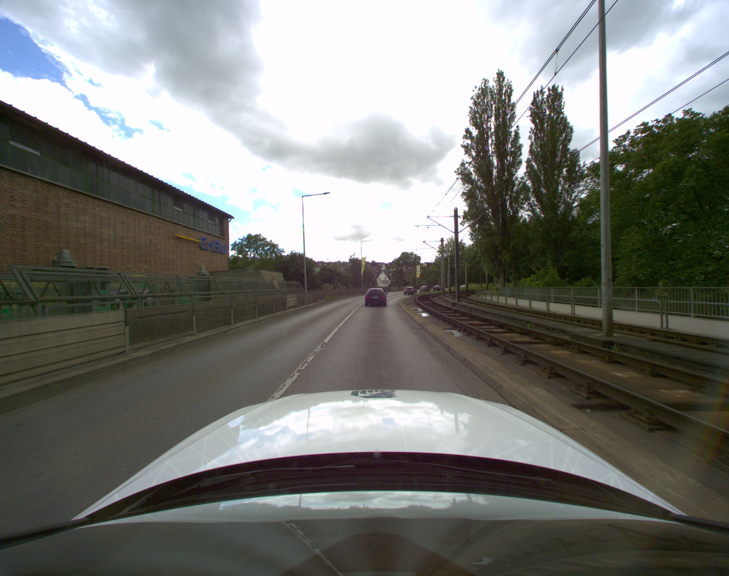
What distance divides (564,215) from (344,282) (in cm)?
3793

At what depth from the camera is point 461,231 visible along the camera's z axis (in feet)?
66.3

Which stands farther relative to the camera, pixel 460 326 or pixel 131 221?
pixel 131 221

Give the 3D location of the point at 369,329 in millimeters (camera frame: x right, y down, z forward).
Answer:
(-7, 1557, 10041)

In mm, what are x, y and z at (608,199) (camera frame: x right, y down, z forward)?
(5408, -1948, 6172)

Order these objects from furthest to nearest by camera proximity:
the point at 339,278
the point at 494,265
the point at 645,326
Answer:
1. the point at 339,278
2. the point at 494,265
3. the point at 645,326

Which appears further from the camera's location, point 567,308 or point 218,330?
point 567,308

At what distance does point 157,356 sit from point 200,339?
5.22 feet

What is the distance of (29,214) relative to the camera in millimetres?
11577

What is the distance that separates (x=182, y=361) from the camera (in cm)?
592

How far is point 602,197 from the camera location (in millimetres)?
6193

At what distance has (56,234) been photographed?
41.4 feet

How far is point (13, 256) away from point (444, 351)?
55.8 feet

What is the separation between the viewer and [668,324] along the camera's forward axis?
9.51 m

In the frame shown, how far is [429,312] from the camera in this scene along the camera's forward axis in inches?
579

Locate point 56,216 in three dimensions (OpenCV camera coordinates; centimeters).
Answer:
(-1442, -318, 1255)

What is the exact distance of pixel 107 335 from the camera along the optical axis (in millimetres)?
5294

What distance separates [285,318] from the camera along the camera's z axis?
44.8 ft

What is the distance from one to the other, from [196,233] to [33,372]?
21441 mm

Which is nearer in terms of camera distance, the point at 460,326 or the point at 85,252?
the point at 460,326

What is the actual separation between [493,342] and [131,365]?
7.59 m

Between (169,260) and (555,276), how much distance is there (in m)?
32.6

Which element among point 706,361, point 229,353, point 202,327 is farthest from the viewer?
point 202,327
